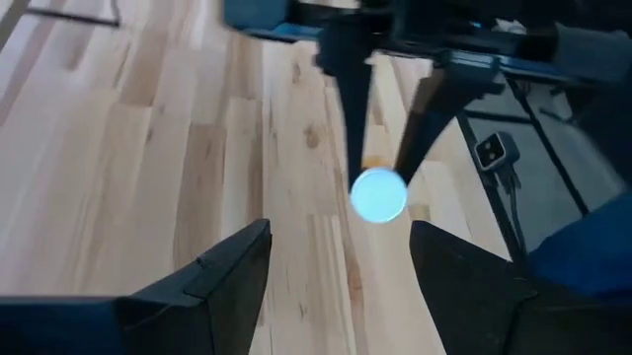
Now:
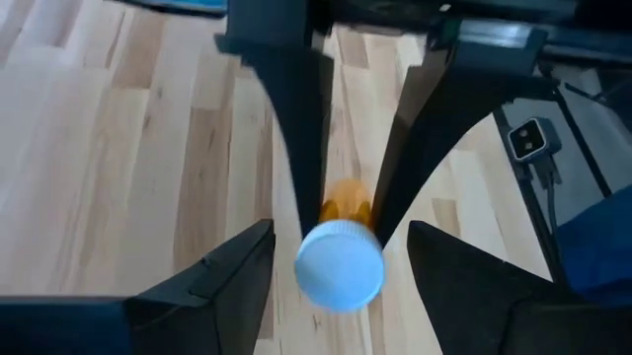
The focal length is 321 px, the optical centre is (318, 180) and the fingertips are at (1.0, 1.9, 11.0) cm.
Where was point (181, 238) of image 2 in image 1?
[180, 238]
